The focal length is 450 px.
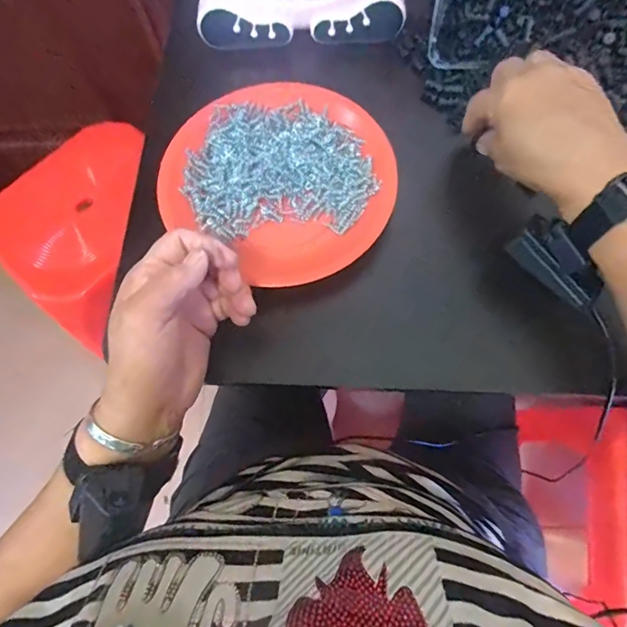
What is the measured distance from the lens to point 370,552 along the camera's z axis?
21.3 centimetres

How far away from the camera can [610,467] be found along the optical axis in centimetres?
59.4

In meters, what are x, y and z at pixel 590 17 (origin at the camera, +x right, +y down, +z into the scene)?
(0.238, -0.255, 0.386)

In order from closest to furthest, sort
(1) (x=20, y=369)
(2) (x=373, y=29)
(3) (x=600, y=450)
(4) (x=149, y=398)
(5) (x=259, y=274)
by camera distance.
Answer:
(4) (x=149, y=398) → (5) (x=259, y=274) → (2) (x=373, y=29) → (3) (x=600, y=450) → (1) (x=20, y=369)

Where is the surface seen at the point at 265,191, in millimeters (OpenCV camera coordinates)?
(-42, -106, 390)

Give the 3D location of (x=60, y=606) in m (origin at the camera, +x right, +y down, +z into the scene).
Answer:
(-0.122, 0.141, 0.216)

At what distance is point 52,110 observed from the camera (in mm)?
1146

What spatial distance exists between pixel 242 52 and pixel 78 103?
99.6 centimetres

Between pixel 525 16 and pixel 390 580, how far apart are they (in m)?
0.459

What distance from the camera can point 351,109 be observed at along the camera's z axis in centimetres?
38.9

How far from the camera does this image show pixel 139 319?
253 millimetres

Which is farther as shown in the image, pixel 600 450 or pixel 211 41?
pixel 600 450

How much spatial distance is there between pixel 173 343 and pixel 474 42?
0.383m

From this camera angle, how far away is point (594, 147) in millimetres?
287

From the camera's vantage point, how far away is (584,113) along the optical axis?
0.293 m

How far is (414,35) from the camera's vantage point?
16.95 inches

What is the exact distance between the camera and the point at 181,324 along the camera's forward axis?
27.7 cm

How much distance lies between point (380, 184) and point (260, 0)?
8.45 inches

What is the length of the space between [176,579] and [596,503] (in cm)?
60.5

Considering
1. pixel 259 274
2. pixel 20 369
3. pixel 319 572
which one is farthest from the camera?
pixel 20 369

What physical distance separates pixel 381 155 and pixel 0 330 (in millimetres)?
1274

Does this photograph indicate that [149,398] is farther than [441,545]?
Yes

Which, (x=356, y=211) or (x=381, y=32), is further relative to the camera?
(x=381, y=32)
